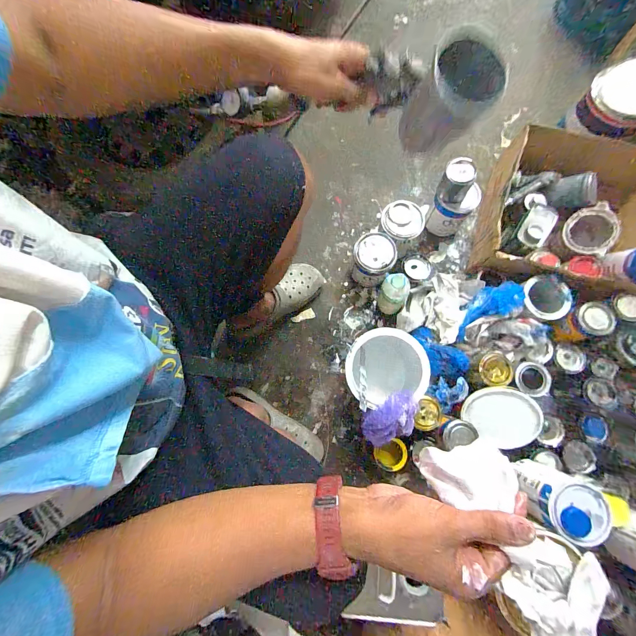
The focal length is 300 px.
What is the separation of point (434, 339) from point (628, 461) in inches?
17.76

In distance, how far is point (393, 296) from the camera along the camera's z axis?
0.645m

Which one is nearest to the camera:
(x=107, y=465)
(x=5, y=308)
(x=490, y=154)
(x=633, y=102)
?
(x=5, y=308)

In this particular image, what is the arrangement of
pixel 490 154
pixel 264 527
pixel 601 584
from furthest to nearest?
pixel 490 154 > pixel 601 584 > pixel 264 527

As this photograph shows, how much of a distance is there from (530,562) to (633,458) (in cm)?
63.8

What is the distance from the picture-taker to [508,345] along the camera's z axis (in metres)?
0.684

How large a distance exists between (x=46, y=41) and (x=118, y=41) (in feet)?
0.190

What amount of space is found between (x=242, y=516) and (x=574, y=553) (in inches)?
23.02

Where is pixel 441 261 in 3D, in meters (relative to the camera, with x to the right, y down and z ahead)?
(0.350, -0.160, 0.841)

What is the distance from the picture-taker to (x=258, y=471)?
1.239 ft

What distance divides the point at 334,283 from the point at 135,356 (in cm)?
61.6

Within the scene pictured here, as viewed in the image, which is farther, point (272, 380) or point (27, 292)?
point (272, 380)

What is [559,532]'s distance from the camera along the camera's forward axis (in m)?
0.512

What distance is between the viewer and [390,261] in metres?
0.711

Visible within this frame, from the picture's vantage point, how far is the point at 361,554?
0.248 metres

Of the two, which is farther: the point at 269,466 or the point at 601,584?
the point at 601,584

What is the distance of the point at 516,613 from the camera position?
0.462 m

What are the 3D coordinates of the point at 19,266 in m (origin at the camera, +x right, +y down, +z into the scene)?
(-0.190, -0.033, 0.189)

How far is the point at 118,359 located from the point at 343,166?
36.49 inches

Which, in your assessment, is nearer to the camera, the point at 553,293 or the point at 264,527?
the point at 264,527

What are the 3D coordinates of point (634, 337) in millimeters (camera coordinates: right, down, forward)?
(701, 42, 657)

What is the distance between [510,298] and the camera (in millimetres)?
639

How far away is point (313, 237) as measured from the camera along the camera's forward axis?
2.873 feet
